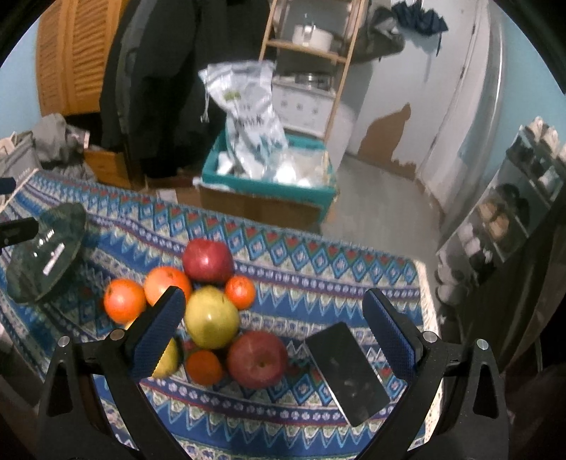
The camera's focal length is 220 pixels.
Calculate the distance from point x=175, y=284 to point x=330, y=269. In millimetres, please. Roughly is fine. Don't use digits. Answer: Two hundred forty-one millimetres
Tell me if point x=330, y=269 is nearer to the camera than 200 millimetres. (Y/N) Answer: N
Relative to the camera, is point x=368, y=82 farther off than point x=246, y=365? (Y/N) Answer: Y
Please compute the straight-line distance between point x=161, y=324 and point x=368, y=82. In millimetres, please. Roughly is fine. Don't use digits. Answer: One thousand one hundred thirty-nine millimetres
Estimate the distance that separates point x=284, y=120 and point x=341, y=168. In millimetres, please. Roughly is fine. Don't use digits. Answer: Eight hundred twenty-five millimetres
